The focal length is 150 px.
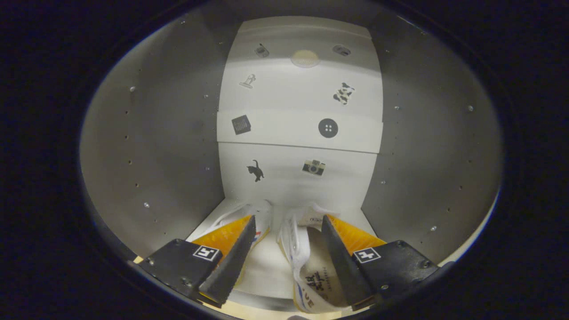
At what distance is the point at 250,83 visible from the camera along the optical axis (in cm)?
24.4

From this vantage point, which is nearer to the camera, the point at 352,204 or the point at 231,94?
the point at 231,94

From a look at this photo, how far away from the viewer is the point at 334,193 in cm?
29.9

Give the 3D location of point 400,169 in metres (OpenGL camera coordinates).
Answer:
(0.182, -0.007, -0.186)

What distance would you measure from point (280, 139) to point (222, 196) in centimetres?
21.0

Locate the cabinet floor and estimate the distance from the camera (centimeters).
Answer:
[266,266], 16.1 centimeters

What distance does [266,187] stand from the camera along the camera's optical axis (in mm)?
308

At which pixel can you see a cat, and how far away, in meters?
(255, 170), 0.297 meters

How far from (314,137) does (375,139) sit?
130 mm

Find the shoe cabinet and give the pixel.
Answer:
(155, 146)

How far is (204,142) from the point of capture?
0.785 feet

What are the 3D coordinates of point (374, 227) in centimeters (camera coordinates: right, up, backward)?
(17.4, -14.5, -23.5)

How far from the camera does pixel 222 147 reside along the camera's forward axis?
11.37 inches

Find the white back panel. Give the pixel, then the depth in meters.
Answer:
(300, 133), 0.266 meters

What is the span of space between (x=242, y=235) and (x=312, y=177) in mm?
209

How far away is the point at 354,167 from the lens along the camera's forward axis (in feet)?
0.910

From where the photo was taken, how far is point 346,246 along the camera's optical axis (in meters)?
0.084

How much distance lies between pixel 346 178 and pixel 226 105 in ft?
1.000

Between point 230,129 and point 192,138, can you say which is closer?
point 192,138

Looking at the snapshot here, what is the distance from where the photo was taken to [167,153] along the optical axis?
15.2 cm

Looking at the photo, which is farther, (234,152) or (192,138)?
(234,152)
